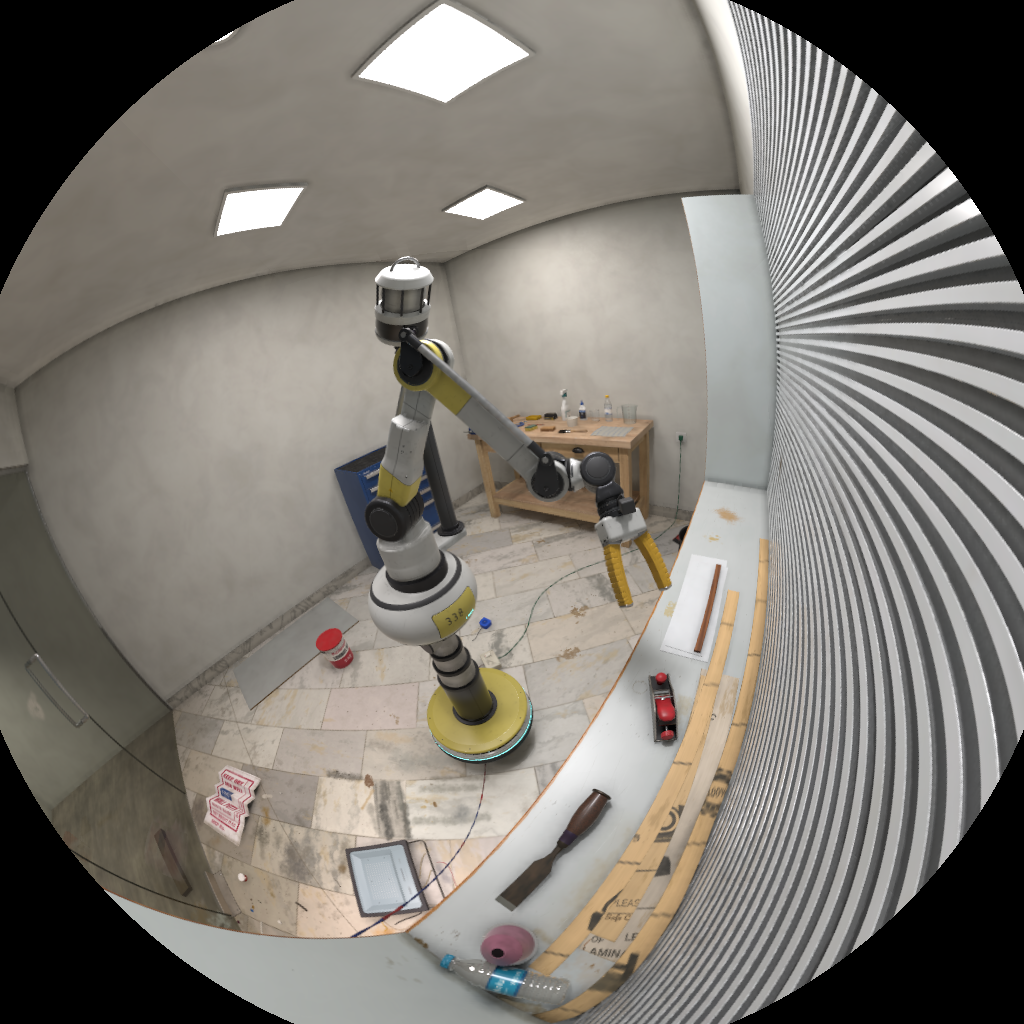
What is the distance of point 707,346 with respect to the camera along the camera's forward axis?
44.86 inches

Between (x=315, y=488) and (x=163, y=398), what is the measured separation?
1.452m

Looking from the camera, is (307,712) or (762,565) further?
(307,712)

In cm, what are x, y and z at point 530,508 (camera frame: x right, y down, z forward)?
(16.6, -3.1, 300.1)

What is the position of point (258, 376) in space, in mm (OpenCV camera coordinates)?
(-1849, -988, 1816)

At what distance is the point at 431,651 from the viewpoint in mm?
972

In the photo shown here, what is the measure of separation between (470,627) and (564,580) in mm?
738

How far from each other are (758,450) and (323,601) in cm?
317.7

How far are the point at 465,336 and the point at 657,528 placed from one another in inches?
105.85

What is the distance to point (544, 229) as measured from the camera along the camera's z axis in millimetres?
2124

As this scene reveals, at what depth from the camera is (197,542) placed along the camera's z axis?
1.633 metres

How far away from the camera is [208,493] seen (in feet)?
5.490

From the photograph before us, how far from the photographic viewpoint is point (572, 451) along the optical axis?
7.988 ft

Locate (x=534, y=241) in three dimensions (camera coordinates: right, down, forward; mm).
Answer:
(194, -2336, 2235)

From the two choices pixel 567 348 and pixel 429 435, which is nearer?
pixel 429 435

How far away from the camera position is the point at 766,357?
39.21 inches

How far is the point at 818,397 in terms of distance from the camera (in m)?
0.456

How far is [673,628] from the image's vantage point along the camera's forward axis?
755 millimetres

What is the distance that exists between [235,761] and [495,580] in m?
2.278

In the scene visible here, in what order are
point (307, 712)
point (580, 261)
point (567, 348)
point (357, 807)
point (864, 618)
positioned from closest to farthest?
1. point (864, 618)
2. point (357, 807)
3. point (307, 712)
4. point (580, 261)
5. point (567, 348)

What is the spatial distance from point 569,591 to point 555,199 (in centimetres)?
283.6

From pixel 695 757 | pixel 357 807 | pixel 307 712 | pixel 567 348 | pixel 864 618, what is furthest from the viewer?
pixel 567 348

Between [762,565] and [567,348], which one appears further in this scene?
[567,348]
